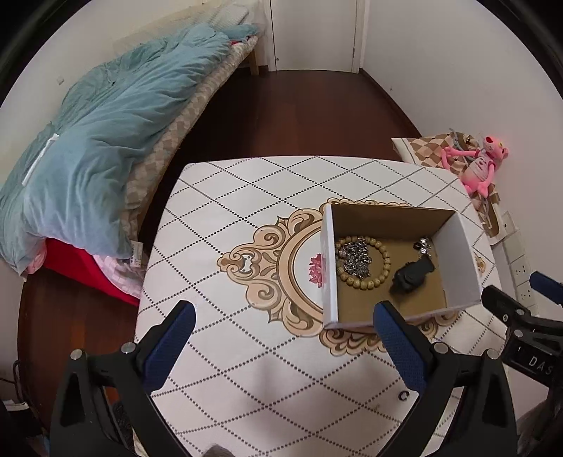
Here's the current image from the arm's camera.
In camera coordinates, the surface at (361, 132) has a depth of 110.8 centimetres.
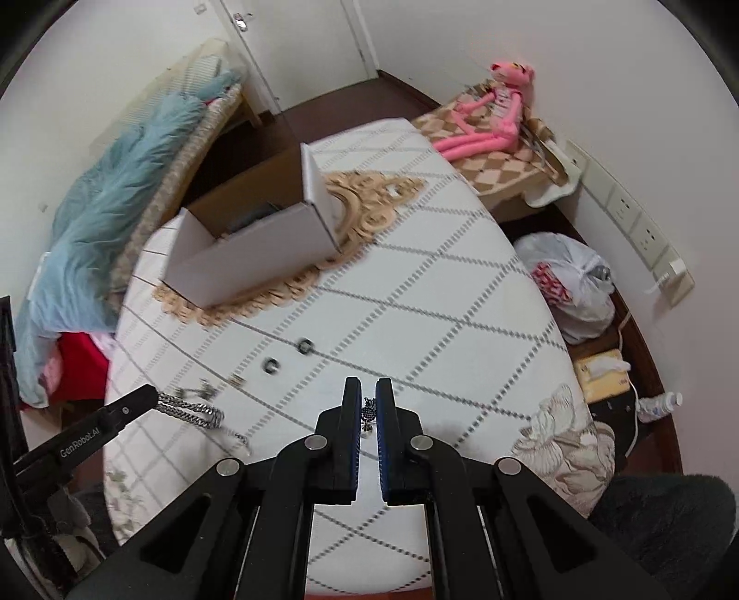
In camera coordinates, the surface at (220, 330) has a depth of 27.1 centimetres.
